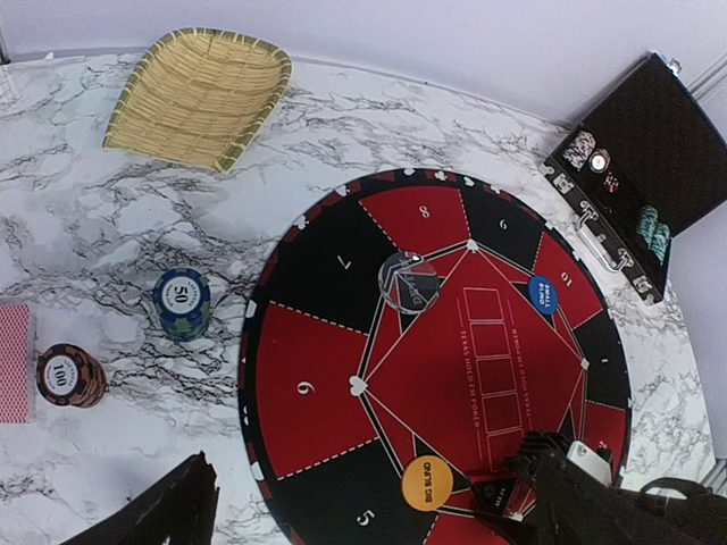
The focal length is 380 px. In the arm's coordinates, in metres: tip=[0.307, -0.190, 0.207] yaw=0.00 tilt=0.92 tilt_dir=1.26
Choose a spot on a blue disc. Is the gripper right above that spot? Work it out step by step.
Blue disc: at (543, 295)
Where the gripper would land: (277, 454)
Error right in the picture ≈ 0.293 m
Error up in the picture ≈ 0.164 m
Picture right, in the arm's axes = (cos(yaw), sin(yaw)) = (cos(0.00), sin(0.00)) = (1.000, 0.000)
Picture up, in the arm's axes = (-sin(yaw), cos(yaw)) = (0.000, 1.000)
Move = error right × picture right + error up × picture up = 0.293 × (1.000, 0.000) + 0.164 × (0.000, 1.000) = (0.293, 0.164) m
Target = tip + move = (0.307, -0.190) + (0.293, 0.164) = (0.600, -0.026) m
Length of the move = √(0.293² + 0.164²) = 0.336 m
Lined up (within 0.02 m)? 0.336 ≥ 0.02, so no
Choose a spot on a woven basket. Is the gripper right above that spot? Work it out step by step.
Woven basket: at (206, 87)
Where the gripper would land: (277, 454)
Error right in the picture ≈ -0.119 m
Error up in the picture ≈ 0.357 m
Picture right, in the arm's axes = (cos(yaw), sin(yaw)) = (cos(0.00), sin(0.00)) = (1.000, 0.000)
Picture up, in the arm's axes = (-sin(yaw), cos(yaw)) = (0.000, 1.000)
Move = error right × picture right + error up × picture up = -0.119 × (1.000, 0.000) + 0.357 × (0.000, 1.000) = (-0.119, 0.357) m
Target = tip + move = (0.307, -0.190) + (-0.119, 0.357) = (0.188, 0.167) m
Length of the move = √((-0.119)² + 0.357²) = 0.376 m
Lined up (within 0.02 m)? 0.376 ≥ 0.02, so no
